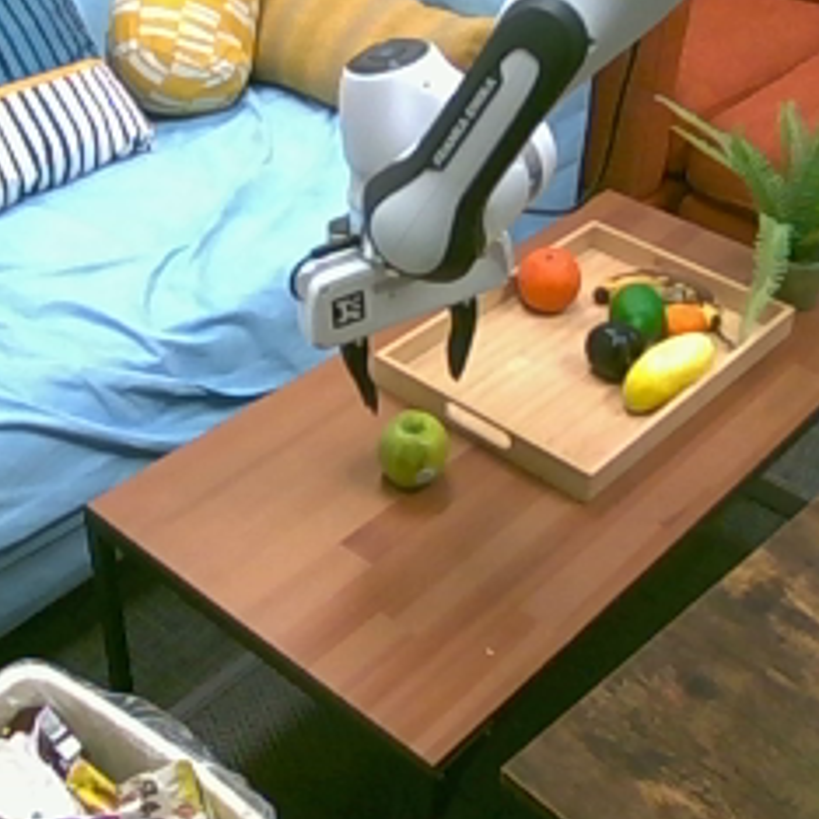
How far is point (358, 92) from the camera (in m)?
1.09
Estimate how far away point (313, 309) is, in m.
1.18
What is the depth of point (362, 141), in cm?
110.6
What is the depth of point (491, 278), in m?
1.25
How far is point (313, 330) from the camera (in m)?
1.20
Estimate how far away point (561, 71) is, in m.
0.91
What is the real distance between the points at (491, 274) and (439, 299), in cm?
5.4
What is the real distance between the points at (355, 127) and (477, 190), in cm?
16.7
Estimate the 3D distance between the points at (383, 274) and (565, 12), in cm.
35.6
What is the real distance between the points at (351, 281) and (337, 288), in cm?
1.3
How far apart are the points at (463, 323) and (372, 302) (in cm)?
11.0
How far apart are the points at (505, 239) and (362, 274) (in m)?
0.14
